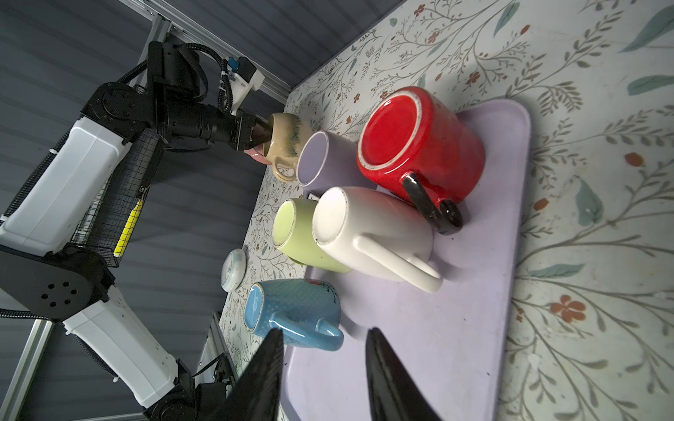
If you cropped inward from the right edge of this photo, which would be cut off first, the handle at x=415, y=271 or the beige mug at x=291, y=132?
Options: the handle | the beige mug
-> the handle
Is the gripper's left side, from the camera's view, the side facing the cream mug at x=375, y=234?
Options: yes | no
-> no
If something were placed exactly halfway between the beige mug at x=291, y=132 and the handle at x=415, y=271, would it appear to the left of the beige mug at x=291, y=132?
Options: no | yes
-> no
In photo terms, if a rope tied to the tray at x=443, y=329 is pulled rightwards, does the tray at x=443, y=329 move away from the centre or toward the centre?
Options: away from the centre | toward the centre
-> away from the centre
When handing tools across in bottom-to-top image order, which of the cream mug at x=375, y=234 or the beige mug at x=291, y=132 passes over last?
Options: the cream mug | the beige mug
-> the beige mug
